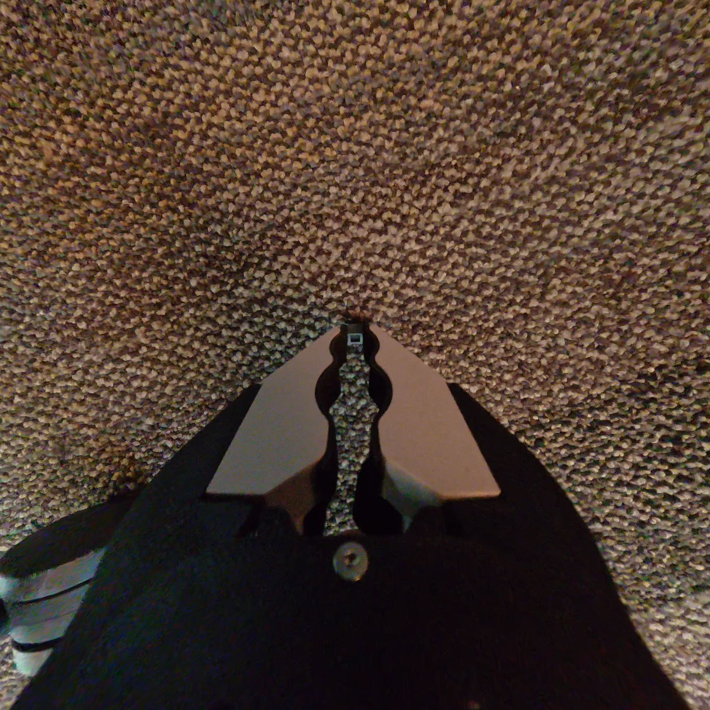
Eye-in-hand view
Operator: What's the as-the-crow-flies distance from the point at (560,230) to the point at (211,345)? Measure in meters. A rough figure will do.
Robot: 0.20 m
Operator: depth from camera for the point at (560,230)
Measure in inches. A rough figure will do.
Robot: 6 in
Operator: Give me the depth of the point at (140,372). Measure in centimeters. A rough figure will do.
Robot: 17 cm
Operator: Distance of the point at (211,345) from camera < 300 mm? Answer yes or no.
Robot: Yes
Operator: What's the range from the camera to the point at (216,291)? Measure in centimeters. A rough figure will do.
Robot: 17 cm
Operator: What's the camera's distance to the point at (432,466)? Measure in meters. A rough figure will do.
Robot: 0.07 m
